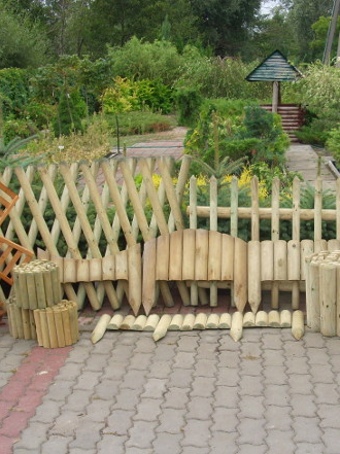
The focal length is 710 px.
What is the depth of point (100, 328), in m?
6.484
